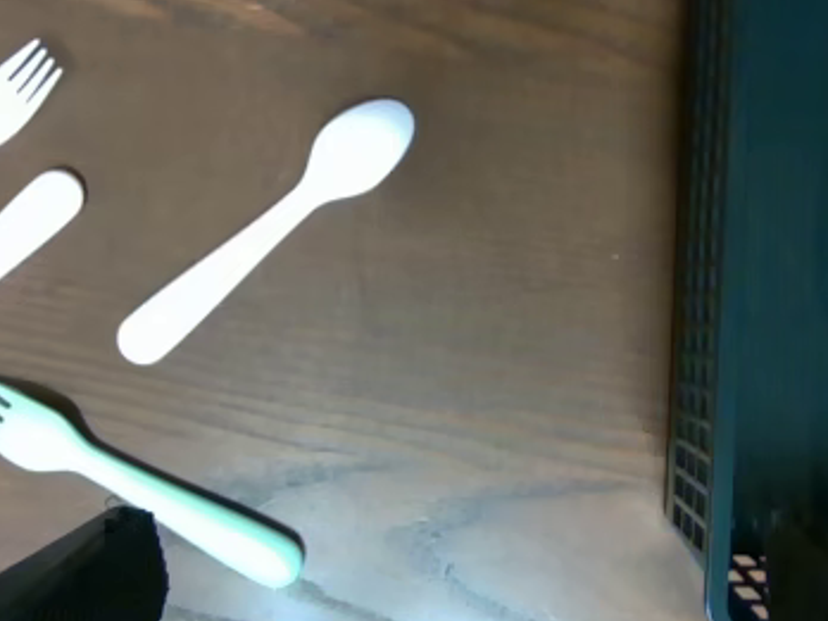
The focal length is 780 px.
Measured at the fingertips, my distance to the white spoon at pixel [365, 136] is 26 centimetres.
